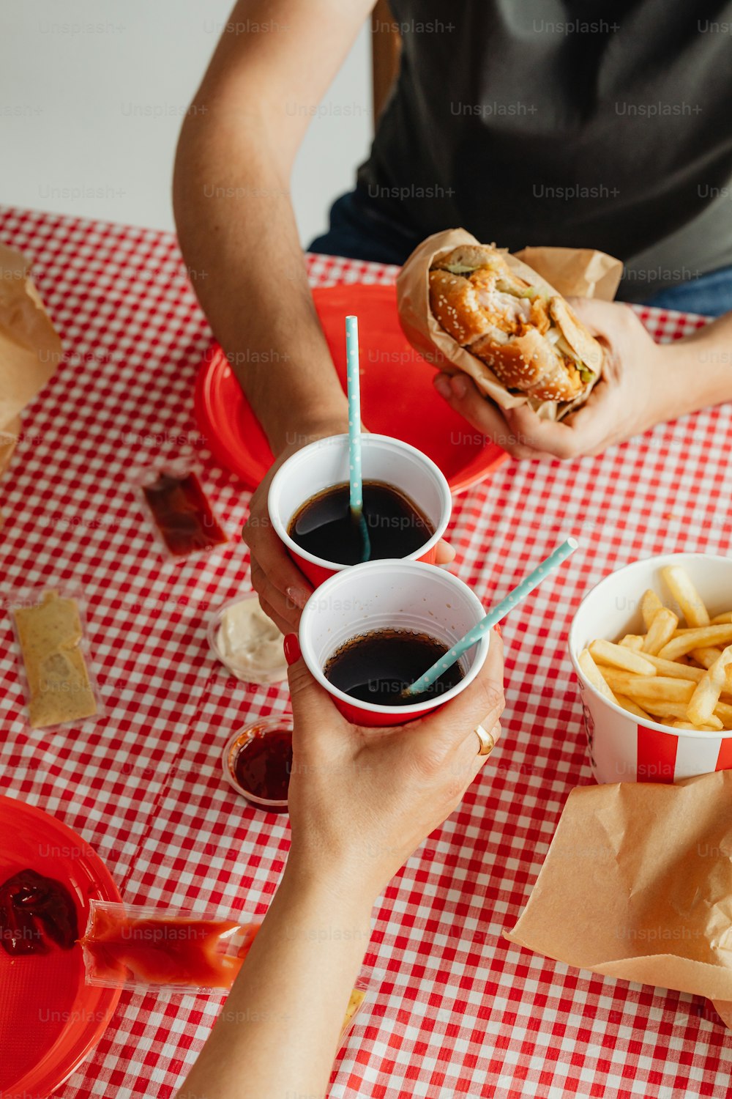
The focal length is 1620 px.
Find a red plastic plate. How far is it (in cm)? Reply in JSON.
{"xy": [380, 393], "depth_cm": 110.0}
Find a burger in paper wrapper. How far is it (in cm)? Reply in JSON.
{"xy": [496, 323], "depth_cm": 99.8}
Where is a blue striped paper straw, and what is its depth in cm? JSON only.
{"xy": [355, 431], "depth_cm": 81.1}
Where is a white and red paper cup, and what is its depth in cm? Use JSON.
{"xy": [391, 611], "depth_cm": 79.3}
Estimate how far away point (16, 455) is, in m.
1.082
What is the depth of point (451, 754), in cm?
78.0
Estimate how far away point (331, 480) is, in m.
0.848
